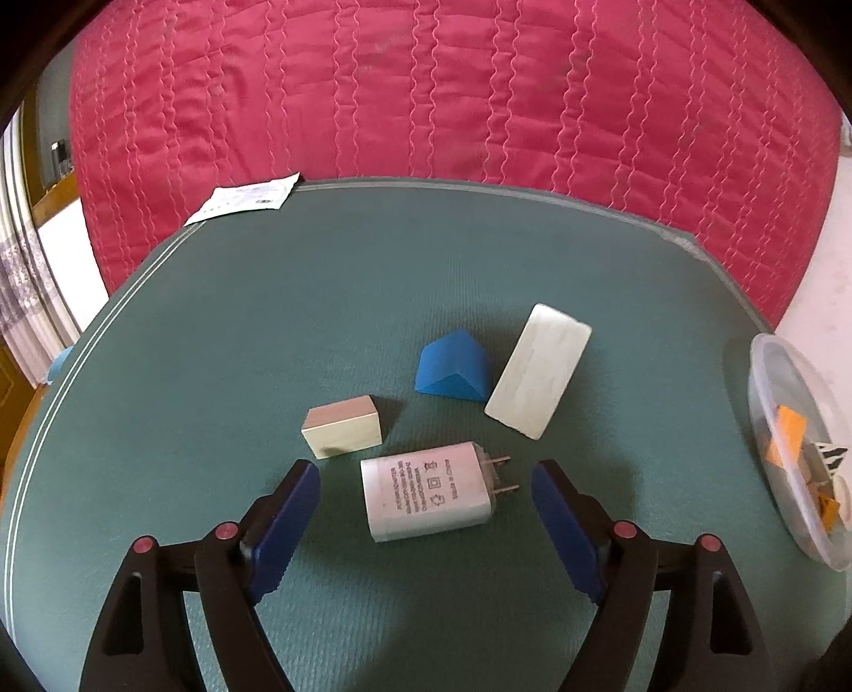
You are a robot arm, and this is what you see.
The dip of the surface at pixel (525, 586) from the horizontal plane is 0 degrees.
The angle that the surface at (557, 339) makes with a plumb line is 46 degrees.
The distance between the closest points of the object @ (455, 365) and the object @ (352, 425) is 1 inch.
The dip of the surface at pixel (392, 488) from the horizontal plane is 1 degree.
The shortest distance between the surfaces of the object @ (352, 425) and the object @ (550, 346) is 2 inches.
